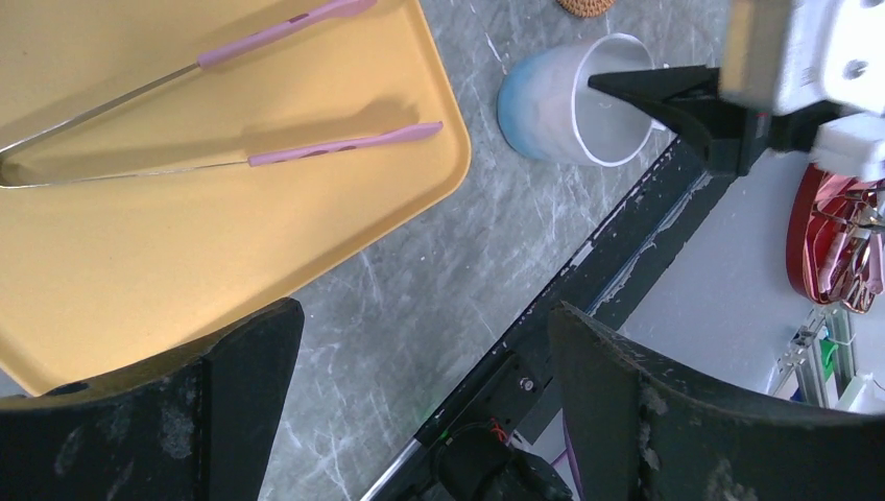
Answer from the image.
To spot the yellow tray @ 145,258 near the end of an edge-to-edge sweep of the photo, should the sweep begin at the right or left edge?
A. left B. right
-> B
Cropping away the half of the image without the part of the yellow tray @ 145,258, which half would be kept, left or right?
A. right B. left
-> B
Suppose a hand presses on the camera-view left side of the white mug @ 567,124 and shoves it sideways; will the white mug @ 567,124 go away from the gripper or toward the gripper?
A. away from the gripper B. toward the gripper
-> A
